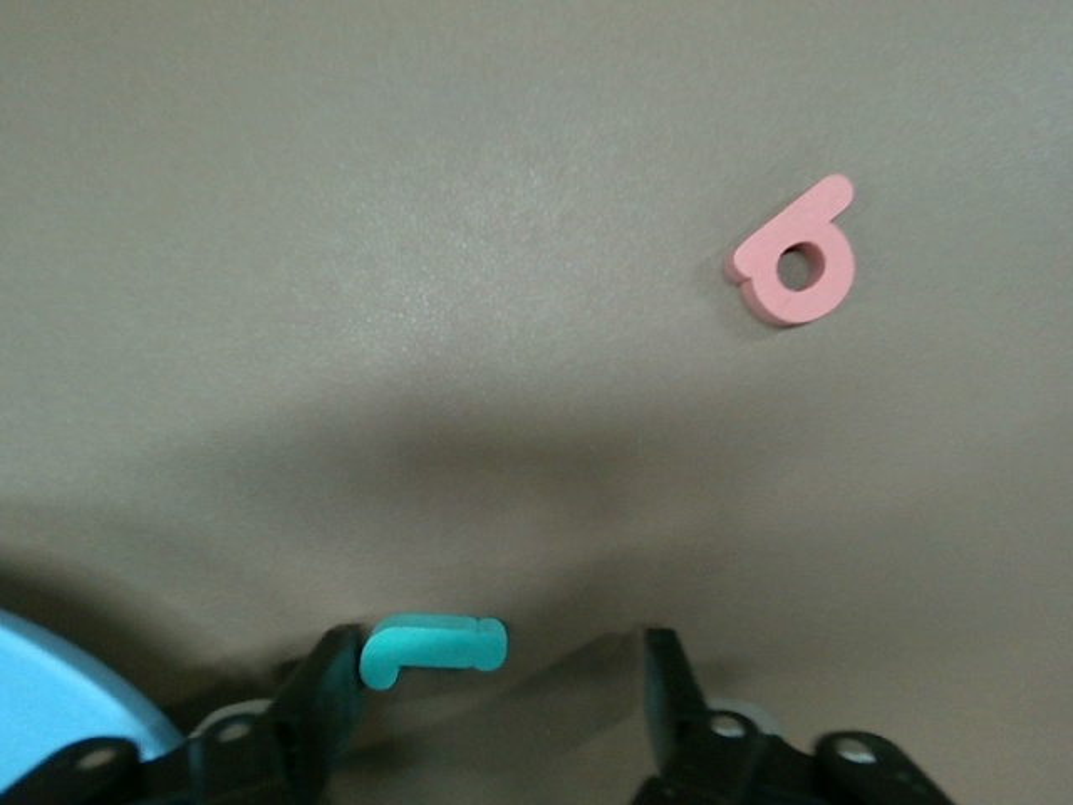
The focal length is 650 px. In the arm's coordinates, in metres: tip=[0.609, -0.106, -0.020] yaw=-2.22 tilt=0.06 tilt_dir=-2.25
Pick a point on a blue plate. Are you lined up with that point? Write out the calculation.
Blue plate: at (52, 688)
Going straight down, the gripper lands at: (500, 655)
Offset right in the image ≈ -0.091 m
Offset up in the image ≈ 0.010 m (measured parallel to the ground, though from here the point appears below the landing spot)
Image right, in the arm's axes = (cos(yaw), sin(yaw)) = (cos(-2.22), sin(-2.22)) = (-0.605, -0.797)
Image up, in the arm's axes = (-sin(yaw), cos(yaw)) = (0.797, -0.605)
Move = offset right * image right + offset up * image up = -0.091 * (-0.605, -0.797) + 0.010 * (0.797, -0.605) = (0.063, 0.066) m
Target = tip + move = (0.609, -0.106) + (0.063, 0.066) = (0.672, -0.040) m
Length of the move = sqrt(0.063^2 + 0.066^2) = 0.091 m
Lined up (within 0.02 m)? 0.091 >= 0.02, so no
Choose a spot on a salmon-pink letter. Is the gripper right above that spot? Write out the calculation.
Salmon-pink letter: at (797, 257)
Going straight down, the gripper lands at: (500, 655)
Offset right in the image ≈ 0.072 m
Offset up in the image ≈ 0.096 m
Image right, in the arm's axes = (cos(yaw), sin(yaw)) = (cos(-2.22), sin(-2.22)) = (-0.605, -0.797)
Image up, in the arm's axes = (-sin(yaw), cos(yaw)) = (0.797, -0.605)
Move = offset right * image right + offset up * image up = 0.072 * (-0.605, -0.797) + 0.096 * (0.797, -0.605) = (0.033, -0.115) m
Target = tip + move = (0.609, -0.106) + (0.033, -0.115) = (0.642, -0.221) m
Length of the move = sqrt(0.033^2 + (-0.115)^2) = 0.120 m
Lined up (within 0.02 m)? 0.120 >= 0.02, so no
